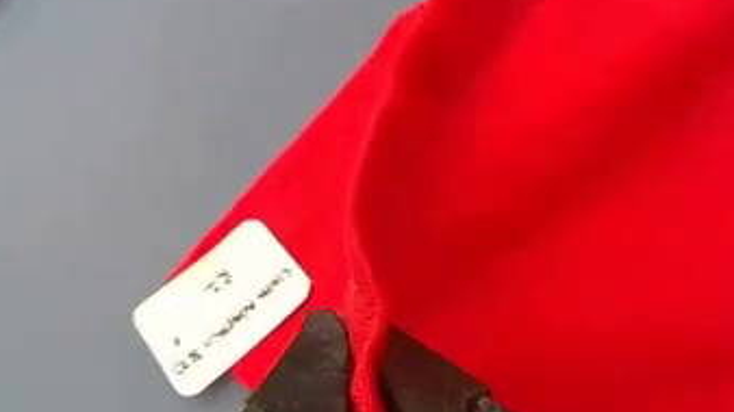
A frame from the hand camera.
Checking: how far is the spot at [537, 118] from the white tag @ [220, 306]? A rough figure will do. 110 millimeters.
What's nearer the camera in this picture, the spot at [153, 146] or the spot at [559, 3]? The spot at [559, 3].
Please report the distance between the lens and the white tag @ [220, 306]. A rough figure will do. 219 millimeters.
